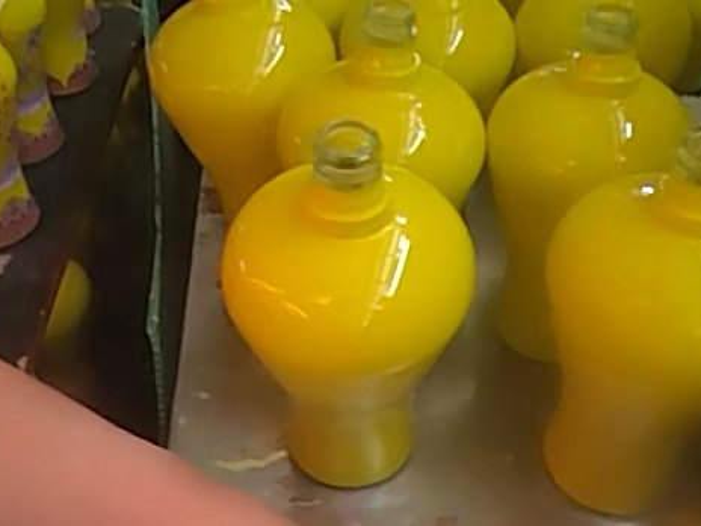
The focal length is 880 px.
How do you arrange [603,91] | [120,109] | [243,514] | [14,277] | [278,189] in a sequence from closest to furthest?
[243,514] → [278,189] → [603,91] → [14,277] → [120,109]

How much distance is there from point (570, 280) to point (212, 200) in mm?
323

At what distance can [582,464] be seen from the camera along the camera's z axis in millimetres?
455

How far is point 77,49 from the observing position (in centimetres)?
86.0

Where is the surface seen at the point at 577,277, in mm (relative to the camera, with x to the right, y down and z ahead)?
(102, 6, 394)

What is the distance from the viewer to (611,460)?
0.442 m

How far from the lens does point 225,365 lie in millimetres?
539

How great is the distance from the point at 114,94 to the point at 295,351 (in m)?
0.731

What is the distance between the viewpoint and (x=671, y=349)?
379 millimetres

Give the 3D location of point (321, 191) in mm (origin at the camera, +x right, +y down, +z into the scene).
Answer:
(-11, -28, 343)

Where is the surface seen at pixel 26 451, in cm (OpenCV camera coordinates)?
(-12.9, 7.5, 35.1)

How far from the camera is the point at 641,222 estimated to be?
0.363 metres

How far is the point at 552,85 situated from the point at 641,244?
127mm

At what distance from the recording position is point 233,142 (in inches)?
19.38

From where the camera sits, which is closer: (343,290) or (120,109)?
(343,290)

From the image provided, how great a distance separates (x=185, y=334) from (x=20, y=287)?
20.1 cm

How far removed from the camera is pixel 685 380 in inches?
15.24

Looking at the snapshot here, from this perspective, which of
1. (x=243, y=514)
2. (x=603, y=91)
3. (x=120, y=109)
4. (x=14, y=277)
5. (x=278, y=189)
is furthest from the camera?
(x=120, y=109)

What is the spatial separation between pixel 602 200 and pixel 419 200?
0.082 meters

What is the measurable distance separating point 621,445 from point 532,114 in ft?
0.560

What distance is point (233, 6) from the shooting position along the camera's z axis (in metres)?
0.476

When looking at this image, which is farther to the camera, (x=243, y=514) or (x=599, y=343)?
(x=599, y=343)

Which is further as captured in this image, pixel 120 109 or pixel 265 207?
pixel 120 109
